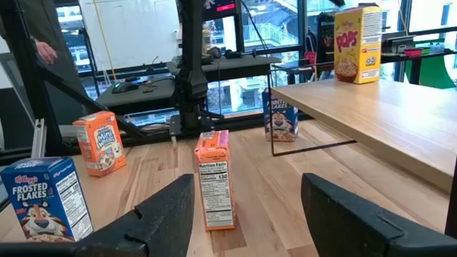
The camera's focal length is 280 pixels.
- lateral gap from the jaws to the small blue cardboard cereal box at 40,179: 23.8 cm left
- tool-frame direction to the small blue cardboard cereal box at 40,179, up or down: down
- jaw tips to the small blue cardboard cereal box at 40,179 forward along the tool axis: 19.8 cm
